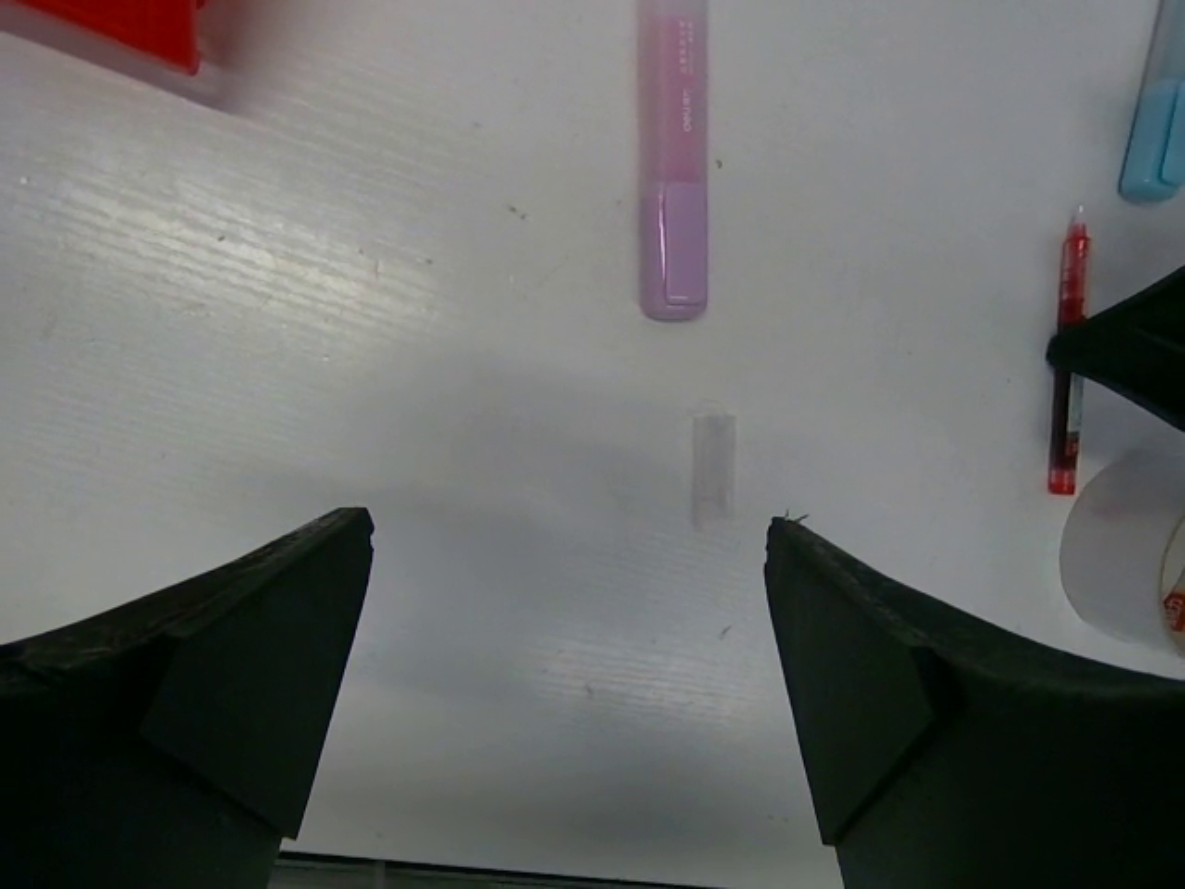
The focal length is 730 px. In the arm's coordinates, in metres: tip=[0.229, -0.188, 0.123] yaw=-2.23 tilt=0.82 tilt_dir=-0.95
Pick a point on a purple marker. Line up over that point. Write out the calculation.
Purple marker: at (673, 41)
Where the gripper would land: (483, 466)
Error right in the picture ≈ 0.063 m
Error up in the picture ≈ 0.144 m
Picture right, in the arm's axes = (cos(yaw), sin(yaw)) = (cos(-2.23), sin(-2.23)) = (-0.612, -0.790)
Picture up, in the arm's axes = (-sin(yaw), cos(yaw)) = (0.790, -0.612)
Move = error right * picture right + error up * picture up = 0.063 * (-0.612, -0.790) + 0.144 * (0.790, -0.612) = (0.075, -0.138) m
Goal = tip + move = (0.229, -0.188) + (0.075, -0.138) = (0.304, -0.326) m
Length of the move = sqrt(0.075^2 + (-0.138)^2) = 0.157 m
Already lined up (within 0.02 m)? 0.157 >= 0.02, so no
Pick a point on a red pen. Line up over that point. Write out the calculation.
Red pen: at (1076, 250)
Where the gripper would land: (483, 466)
Error right in the picture ≈ 0.249 m
Error up in the picture ≈ 0.085 m
Picture right, in the arm's axes = (cos(yaw), sin(yaw)) = (cos(-2.23), sin(-2.23)) = (-0.612, -0.790)
Picture up, in the arm's axes = (-sin(yaw), cos(yaw)) = (0.790, -0.612)
Move = error right * picture right + error up * picture up = 0.249 * (-0.612, -0.790) + 0.085 * (0.790, -0.612) = (-0.085, -0.249) m
Goal = tip + move = (0.229, -0.188) + (-0.085, -0.249) = (0.144, -0.437) m
Length of the move = sqrt((-0.085)^2 + (-0.249)^2) = 0.263 m
Already lined up (within 0.02 m)? 0.263 >= 0.02, so no
